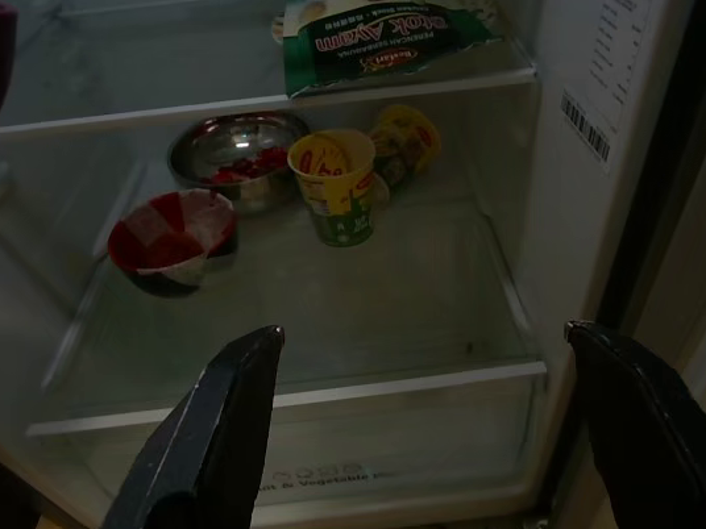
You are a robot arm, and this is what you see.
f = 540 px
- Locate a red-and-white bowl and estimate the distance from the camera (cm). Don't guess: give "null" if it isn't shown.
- (x=171, y=238), 56.5 centimeters
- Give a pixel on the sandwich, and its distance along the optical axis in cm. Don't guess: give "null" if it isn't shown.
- null
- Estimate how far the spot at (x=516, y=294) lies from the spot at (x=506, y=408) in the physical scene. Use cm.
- 10.5 centimeters
